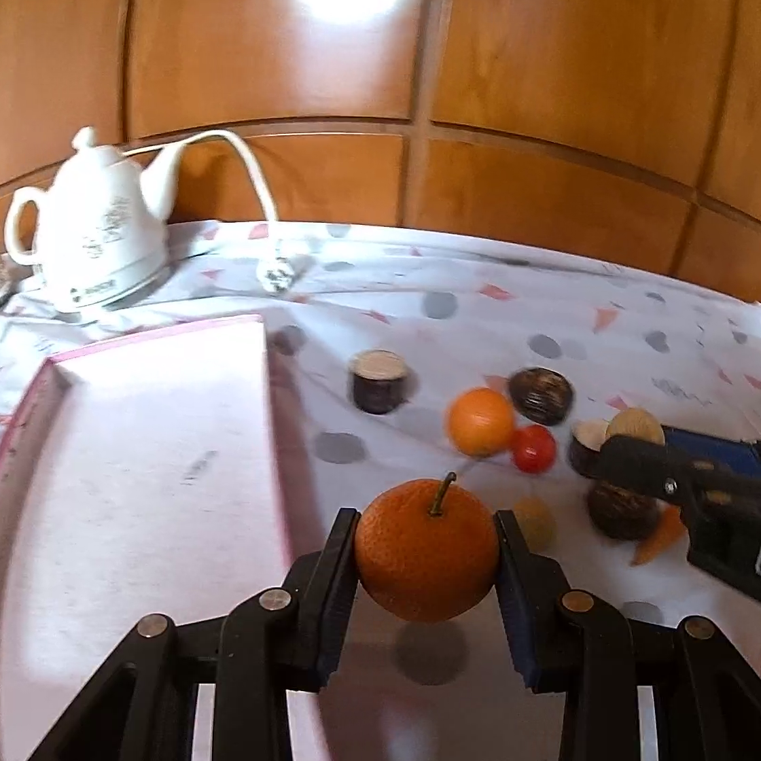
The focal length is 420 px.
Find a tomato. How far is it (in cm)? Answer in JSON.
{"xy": [535, 444], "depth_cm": 23.3}
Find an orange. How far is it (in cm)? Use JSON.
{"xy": [425, 538], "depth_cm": 9.4}
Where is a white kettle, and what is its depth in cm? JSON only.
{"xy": [100, 232], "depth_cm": 27.7}
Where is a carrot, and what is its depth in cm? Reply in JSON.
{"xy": [670, 529], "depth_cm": 20.0}
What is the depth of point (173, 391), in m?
0.246
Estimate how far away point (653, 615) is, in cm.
17.0
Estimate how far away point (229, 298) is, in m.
0.318
